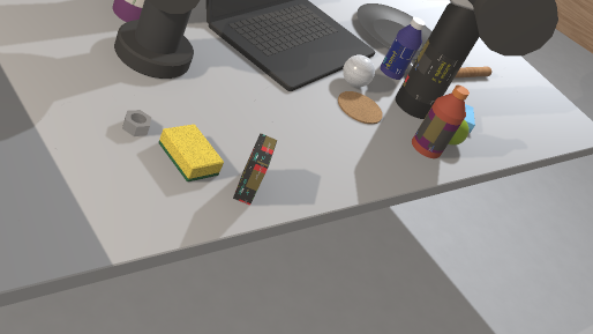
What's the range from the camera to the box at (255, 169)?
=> Approx. 1.11 m.
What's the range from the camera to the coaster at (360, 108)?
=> Approx. 1.48 m.
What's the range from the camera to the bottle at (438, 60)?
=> Approx. 1.46 m.
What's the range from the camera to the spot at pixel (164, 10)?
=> Approx. 1.23 m.
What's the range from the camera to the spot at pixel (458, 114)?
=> Approx. 1.39 m.
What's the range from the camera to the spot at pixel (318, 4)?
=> Approx. 1.77 m.
